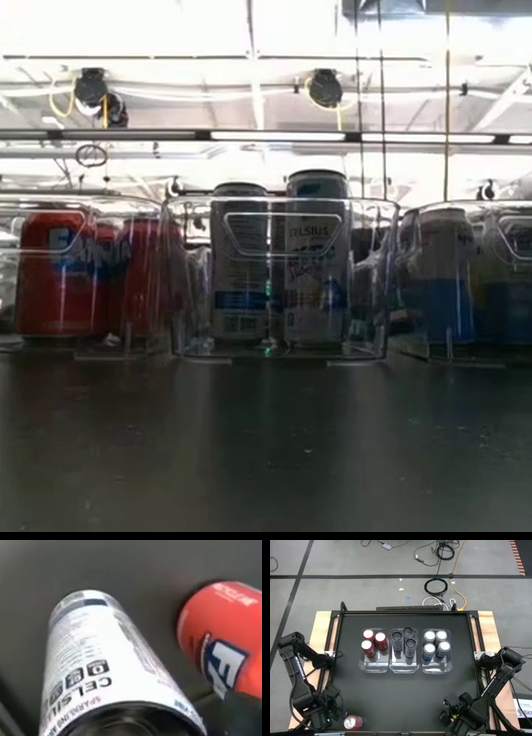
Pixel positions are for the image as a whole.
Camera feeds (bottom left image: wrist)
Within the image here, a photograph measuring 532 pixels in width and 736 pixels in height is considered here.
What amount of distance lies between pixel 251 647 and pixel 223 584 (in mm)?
85

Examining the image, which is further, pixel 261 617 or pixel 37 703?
pixel 37 703

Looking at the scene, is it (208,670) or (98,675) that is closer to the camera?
(98,675)

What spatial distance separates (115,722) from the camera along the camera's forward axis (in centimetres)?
9.3

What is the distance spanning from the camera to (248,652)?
16.5 centimetres

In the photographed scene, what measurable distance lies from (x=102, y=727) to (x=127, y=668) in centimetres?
2.2

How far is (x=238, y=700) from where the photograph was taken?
3.96 inches

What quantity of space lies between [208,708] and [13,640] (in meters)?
0.17

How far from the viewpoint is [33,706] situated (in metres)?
0.26

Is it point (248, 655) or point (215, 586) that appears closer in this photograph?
point (248, 655)

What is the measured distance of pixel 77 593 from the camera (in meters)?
0.22

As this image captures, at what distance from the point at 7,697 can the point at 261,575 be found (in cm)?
20.9

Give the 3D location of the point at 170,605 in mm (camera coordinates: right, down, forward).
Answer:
(27, -23, 253)

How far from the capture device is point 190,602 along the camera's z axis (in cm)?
24.3

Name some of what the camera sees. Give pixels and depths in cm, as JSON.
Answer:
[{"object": "dark can", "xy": [116, 722], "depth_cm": 9.3}]

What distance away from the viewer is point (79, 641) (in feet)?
0.43

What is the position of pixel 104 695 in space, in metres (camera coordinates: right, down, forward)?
(-0.008, 0.016, 0.092)

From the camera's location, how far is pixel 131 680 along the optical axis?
10.0 cm
